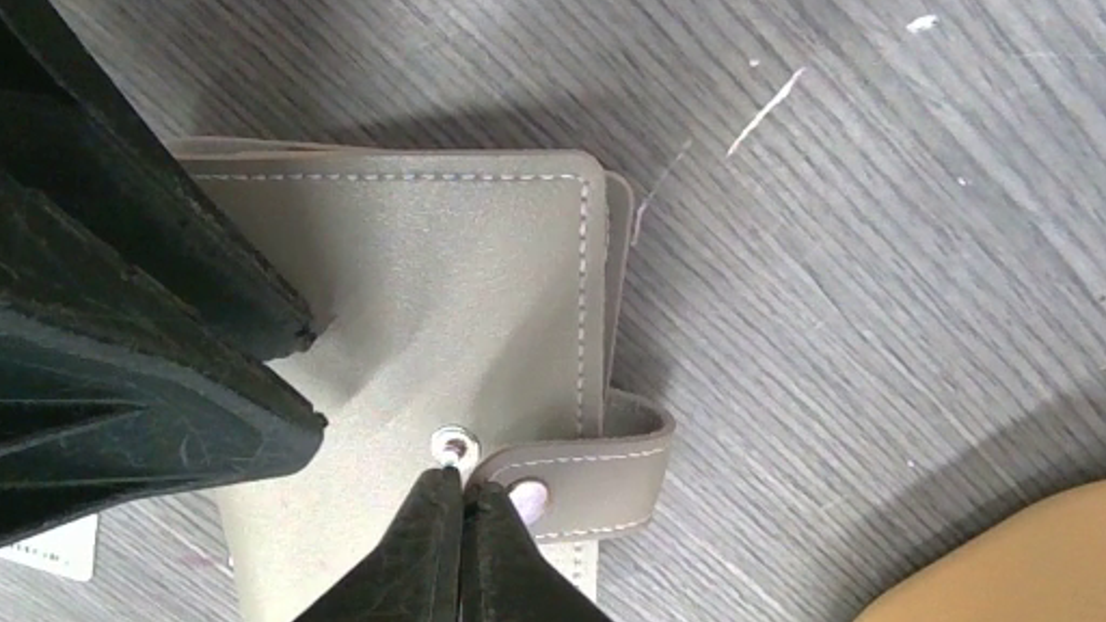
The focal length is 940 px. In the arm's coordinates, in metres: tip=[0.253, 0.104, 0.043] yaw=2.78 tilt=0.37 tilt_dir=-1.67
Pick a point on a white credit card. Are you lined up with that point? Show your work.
White credit card: pixel (70, 556)
Going straight down, the gripper lands at: (472, 446)
Error right in the picture ≈ -0.097 m
Error up in the picture ≈ -0.054 m
Picture right, in the arm's axes = (cos(yaw), sin(yaw)) = (cos(2.78), sin(2.78)) = (-0.935, 0.354)
Picture up, in the arm's axes = (-sin(yaw), cos(yaw)) = (-0.354, -0.935)
Move = error right × picture right + error up × picture up = -0.097 × (-0.935, 0.354) + (-0.054) × (-0.354, -0.935) = (0.110, 0.016) m
Target = tip + move = (0.253, 0.104) + (0.110, 0.016) = (0.363, 0.120) m
Length of the move = √(0.110² + 0.016²) = 0.111 m
Lined up (within 0.02 m)? 0.111 ≥ 0.02, so no
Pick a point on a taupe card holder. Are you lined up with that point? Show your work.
Taupe card holder: pixel (450, 251)
Going straight down, the gripper lands at: (472, 446)
Error right in the picture ≈ -0.004 m
Error up in the picture ≈ 0.035 m
Picture right, in the arm's axes = (cos(yaw), sin(yaw)) = (cos(2.78), sin(2.78)) = (-0.935, 0.354)
Picture up, in the arm's axes = (-sin(yaw), cos(yaw)) = (-0.354, -0.935)
Move = error right × picture right + error up × picture up = -0.004 × (-0.935, 0.354) + 0.035 × (-0.354, -0.935) = (-0.009, -0.034) m
Target = tip + move = (0.253, 0.104) + (-0.009, -0.034) = (0.244, 0.070) m
Length of the move = √((-0.009)² + (-0.034)²) = 0.035 m
Lined up (within 0.02 m)? 0.035 ≥ 0.02, so no
